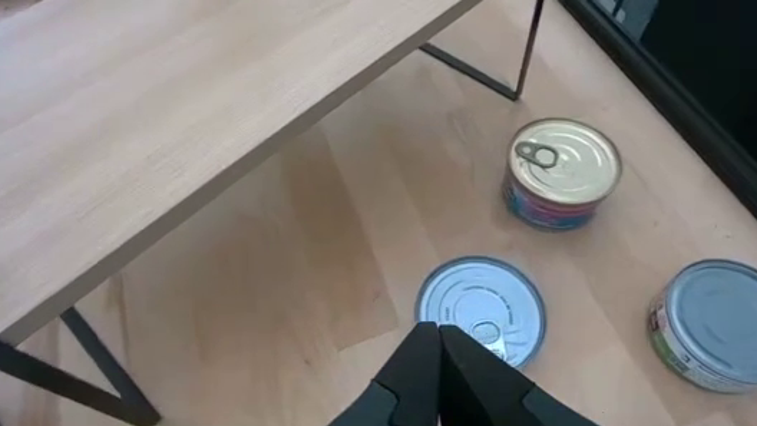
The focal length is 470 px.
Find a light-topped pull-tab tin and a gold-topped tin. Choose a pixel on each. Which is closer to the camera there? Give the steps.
Light-topped pull-tab tin: pixel (481, 311), depth ≈ 30.1 cm
Gold-topped tin: pixel (564, 172), depth ≈ 34.3 cm
Depths: 30.1 < 34.3
Closer to the camera: light-topped pull-tab tin
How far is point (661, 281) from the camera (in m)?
0.34
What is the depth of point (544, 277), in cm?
34.5
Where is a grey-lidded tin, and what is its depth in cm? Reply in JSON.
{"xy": [729, 326], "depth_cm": 28.8}
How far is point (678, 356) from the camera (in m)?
0.29
